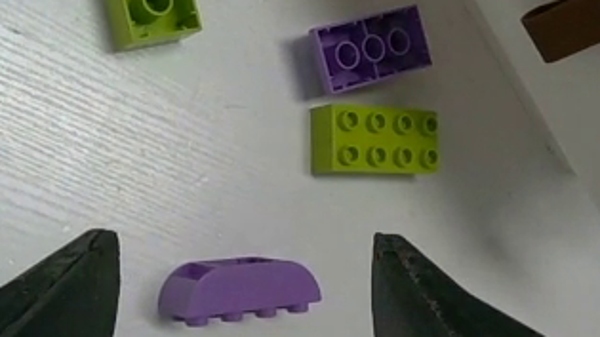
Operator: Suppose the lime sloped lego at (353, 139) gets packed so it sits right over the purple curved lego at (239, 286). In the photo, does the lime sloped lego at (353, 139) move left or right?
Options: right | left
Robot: left
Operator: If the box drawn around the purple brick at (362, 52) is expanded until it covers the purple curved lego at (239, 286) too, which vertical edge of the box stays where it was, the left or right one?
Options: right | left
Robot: right
